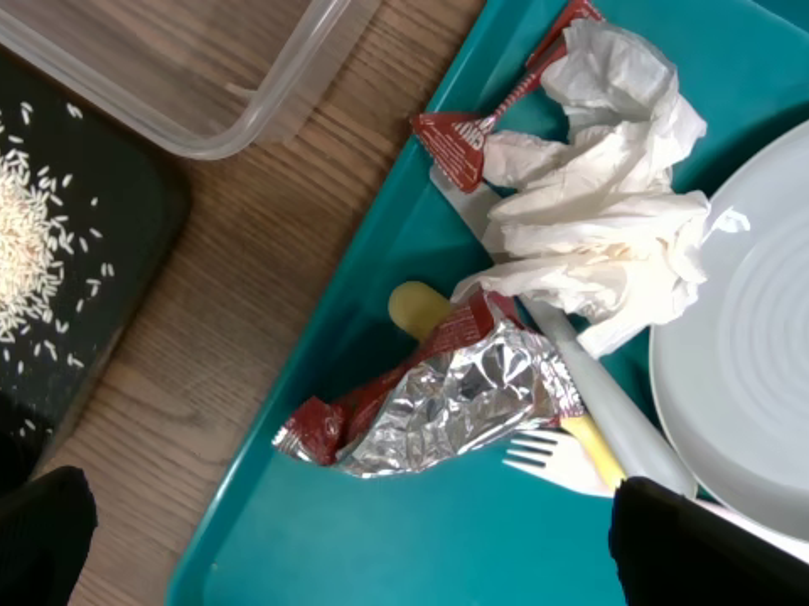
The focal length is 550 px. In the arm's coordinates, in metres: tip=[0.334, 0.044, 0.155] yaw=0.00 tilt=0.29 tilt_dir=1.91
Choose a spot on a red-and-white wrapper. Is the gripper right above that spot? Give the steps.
Red-and-white wrapper: pixel (481, 381)
Where the gripper would land: (386, 314)
Offset right in the picture: about 0.035 m
Offset up in the picture: about -0.009 m
Picture right, in the arm's axes = (cos(yaw), sin(yaw)) = (cos(0.00), sin(0.00)) = (1.000, 0.000)
Picture up, in the arm's axes = (-sin(yaw), cos(yaw)) = (0.000, 1.000)
Move = offset right * picture right + offset up * picture up = 0.035 * (1.000, 0.000) + (-0.009) * (0.000, 1.000) = (0.035, -0.009) m
New position = tip + move = (0.334, 0.044) + (0.035, -0.009) = (0.369, 0.035) m
Length of the move = sqrt(0.035^2 + (-0.009)^2) = 0.036 m
Lined up (within 0.02 m)? 0.036 >= 0.02, so no
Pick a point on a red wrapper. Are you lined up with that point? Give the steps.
Red wrapper: pixel (450, 132)
Where the gripper would land: (386, 314)
Offset right in the picture: about 0.024 m
Offset up in the picture: about 0.077 m
Picture right, in the arm's axes = (cos(yaw), sin(yaw)) = (cos(0.00), sin(0.00)) = (1.000, 0.000)
Picture up, in the arm's axes = (-sin(yaw), cos(yaw)) = (0.000, 1.000)
Move = offset right * picture right + offset up * picture up = 0.024 * (1.000, 0.000) + 0.077 * (0.000, 1.000) = (0.024, 0.077) m
New position = tip + move = (0.334, 0.044) + (0.024, 0.077) = (0.358, 0.121) m
Length of the move = sqrt(0.024^2 + 0.077^2) = 0.081 m
Lined up (within 0.02 m)? 0.081 >= 0.02, so no
